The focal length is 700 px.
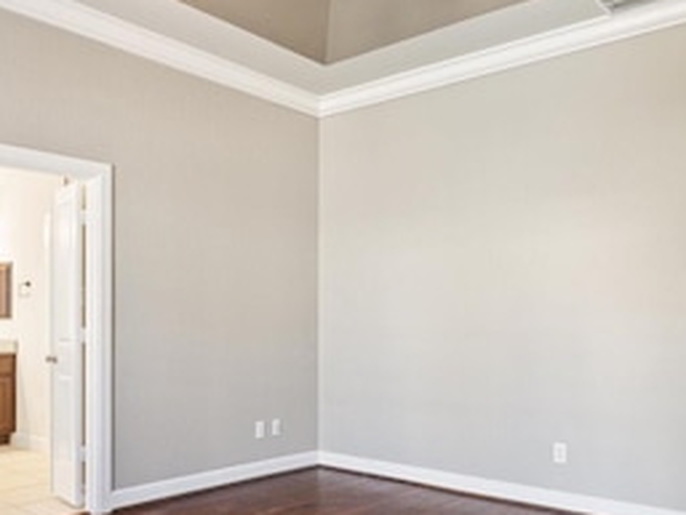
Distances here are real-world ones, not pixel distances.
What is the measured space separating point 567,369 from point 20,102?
12.1 ft

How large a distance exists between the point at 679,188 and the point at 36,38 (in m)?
3.83

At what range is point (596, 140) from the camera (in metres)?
4.50

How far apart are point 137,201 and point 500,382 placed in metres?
2.74

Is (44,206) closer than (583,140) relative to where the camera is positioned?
No

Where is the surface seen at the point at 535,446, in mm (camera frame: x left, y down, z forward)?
(-1268, 1276, 4579)

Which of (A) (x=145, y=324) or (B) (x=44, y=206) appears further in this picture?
(B) (x=44, y=206)

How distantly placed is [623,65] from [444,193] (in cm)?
141

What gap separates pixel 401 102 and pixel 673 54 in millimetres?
1938

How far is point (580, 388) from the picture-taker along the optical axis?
4417 millimetres

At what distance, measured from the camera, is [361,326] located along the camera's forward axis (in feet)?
18.4

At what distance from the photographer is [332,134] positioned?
5992 millimetres

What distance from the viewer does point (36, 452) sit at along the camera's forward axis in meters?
6.48

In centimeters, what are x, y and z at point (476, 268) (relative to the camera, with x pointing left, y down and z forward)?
(-93, 10, 498)

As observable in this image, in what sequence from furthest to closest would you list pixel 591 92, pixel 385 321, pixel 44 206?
pixel 44 206 > pixel 385 321 > pixel 591 92

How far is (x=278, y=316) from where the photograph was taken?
218 inches

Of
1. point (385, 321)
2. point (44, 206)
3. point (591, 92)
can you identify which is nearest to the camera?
point (591, 92)

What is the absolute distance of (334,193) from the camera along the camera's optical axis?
19.4 feet

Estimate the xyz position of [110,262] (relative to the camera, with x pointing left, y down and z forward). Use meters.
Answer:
(1.50, 0.05, 4.42)

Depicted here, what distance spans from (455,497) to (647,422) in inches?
53.9

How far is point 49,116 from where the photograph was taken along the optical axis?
163 inches

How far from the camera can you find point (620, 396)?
426cm
